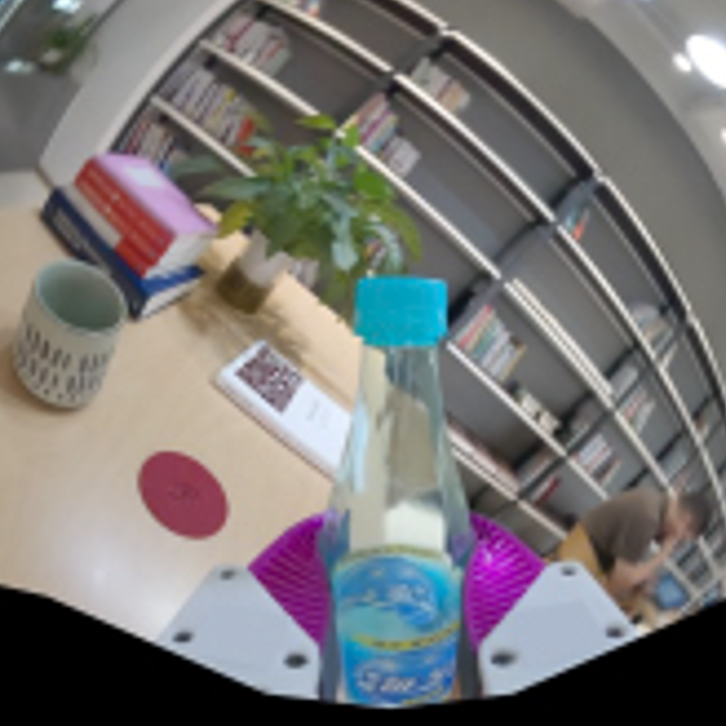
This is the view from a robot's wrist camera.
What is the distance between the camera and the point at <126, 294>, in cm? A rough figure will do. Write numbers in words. Forty centimetres.
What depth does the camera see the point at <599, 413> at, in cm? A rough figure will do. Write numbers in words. Two hundred twenty-five centimetres.
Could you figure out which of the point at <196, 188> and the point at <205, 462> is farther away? The point at <196, 188>.
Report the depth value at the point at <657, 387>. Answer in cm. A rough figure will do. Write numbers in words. Two hundred nineteen centimetres.
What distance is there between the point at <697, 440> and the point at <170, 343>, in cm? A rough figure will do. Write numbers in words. Three hundred twenty-eight centimetres.
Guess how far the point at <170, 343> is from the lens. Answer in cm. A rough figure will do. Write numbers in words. Forty-four centimetres.
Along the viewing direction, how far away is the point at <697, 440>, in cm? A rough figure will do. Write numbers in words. Two hundred seven centimetres.
